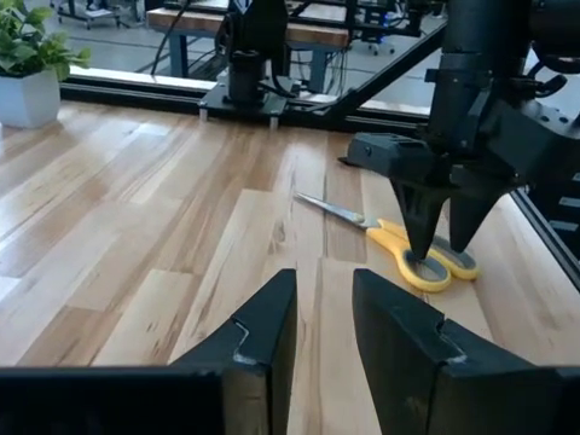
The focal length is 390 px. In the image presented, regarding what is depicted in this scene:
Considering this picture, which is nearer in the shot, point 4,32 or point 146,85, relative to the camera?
point 4,32

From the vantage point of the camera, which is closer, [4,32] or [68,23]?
[4,32]

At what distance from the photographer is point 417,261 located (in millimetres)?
345

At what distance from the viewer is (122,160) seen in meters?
0.48

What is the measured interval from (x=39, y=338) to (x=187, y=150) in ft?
1.01

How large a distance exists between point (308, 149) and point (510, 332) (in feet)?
1.14

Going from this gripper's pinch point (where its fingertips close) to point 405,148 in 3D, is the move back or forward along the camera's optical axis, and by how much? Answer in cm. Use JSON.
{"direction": "forward", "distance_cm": 17.7}

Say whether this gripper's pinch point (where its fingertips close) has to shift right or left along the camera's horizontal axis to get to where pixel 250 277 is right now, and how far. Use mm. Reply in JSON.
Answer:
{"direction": "left", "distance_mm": 44}

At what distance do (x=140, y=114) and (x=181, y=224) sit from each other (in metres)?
0.31

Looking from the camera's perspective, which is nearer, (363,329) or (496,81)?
(363,329)

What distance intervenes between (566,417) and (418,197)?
281 millimetres

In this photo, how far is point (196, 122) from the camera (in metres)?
0.60

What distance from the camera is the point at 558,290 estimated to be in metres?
0.34

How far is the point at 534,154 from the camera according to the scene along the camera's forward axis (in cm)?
24.3

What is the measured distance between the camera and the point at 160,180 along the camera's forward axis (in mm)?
442

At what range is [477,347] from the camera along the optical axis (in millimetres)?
64

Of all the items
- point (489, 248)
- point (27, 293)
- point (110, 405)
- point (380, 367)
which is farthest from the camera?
point (489, 248)

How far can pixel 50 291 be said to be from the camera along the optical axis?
29.2 centimetres

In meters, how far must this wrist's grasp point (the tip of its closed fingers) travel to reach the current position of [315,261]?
0.24

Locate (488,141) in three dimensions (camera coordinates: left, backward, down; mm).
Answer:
(-136, -266, -52)

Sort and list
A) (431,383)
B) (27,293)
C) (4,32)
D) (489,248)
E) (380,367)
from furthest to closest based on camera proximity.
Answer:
(4,32), (489,248), (27,293), (380,367), (431,383)

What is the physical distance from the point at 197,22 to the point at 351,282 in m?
1.47

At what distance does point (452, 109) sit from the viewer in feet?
0.91

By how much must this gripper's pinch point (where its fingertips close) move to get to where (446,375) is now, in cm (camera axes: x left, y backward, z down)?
(-1.1, 5.2, 0.3)

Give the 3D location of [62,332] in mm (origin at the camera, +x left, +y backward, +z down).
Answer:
(153, -262, 77)

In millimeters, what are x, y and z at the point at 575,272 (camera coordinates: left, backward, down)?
(-269, -360, 52)

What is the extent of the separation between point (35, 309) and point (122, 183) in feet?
0.61
